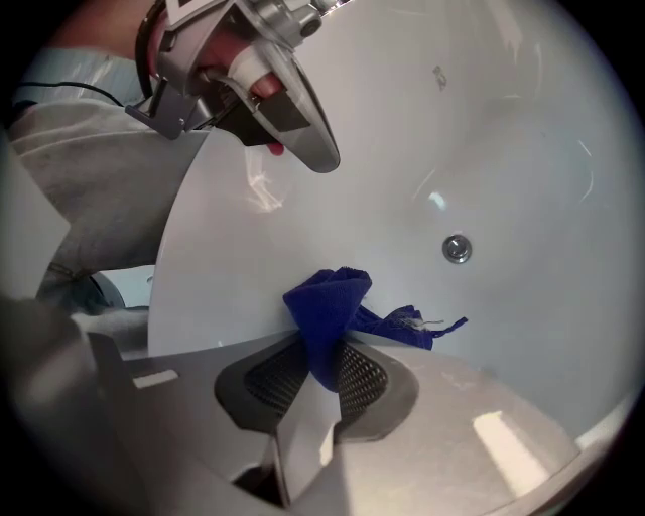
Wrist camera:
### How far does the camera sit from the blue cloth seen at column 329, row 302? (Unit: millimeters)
97 mm.

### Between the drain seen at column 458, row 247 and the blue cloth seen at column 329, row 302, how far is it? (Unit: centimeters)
37.4 cm.

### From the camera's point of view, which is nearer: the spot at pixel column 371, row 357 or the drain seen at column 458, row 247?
The spot at pixel column 371, row 357.

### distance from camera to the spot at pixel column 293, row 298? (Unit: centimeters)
10.5 cm.

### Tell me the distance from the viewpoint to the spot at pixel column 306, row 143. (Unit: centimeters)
8.9 cm.

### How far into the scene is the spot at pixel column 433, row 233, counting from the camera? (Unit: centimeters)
33.4 cm.

